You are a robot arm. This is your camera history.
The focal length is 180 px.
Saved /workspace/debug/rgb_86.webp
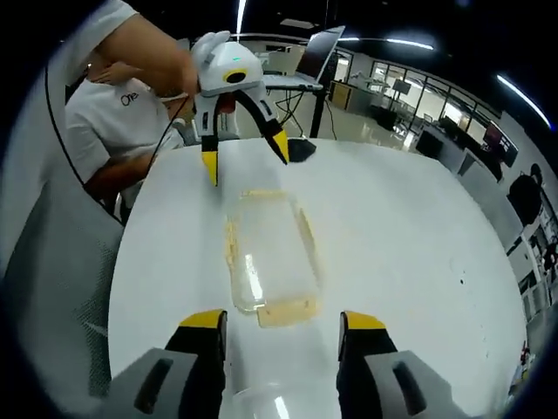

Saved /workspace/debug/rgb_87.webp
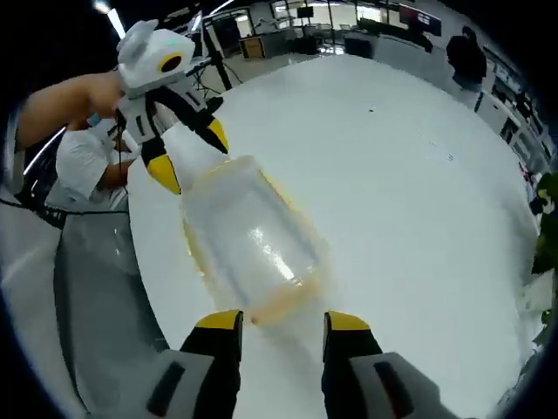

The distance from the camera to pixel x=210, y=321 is 8.6 cm.
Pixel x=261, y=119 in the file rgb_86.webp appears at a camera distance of 22.9 cm.
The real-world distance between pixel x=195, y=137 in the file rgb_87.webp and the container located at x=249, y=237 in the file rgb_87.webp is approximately 34.3 cm.
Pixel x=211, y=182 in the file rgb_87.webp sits 31.1 cm from the camera.
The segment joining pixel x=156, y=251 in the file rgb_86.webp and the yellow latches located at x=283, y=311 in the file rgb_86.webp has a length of 18.9 cm.
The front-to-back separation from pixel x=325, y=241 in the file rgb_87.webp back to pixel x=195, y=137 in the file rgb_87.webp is 18.6 cm.
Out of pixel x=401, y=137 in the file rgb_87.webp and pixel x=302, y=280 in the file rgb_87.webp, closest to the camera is pixel x=302, y=280 in the file rgb_87.webp.
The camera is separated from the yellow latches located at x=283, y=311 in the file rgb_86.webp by 18.7 cm.
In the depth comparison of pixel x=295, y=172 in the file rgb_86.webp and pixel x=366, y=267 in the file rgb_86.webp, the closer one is pixel x=366, y=267 in the file rgb_86.webp.
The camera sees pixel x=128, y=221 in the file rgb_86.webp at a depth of 24.2 cm.
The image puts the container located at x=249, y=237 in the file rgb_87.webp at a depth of 24.7 cm.
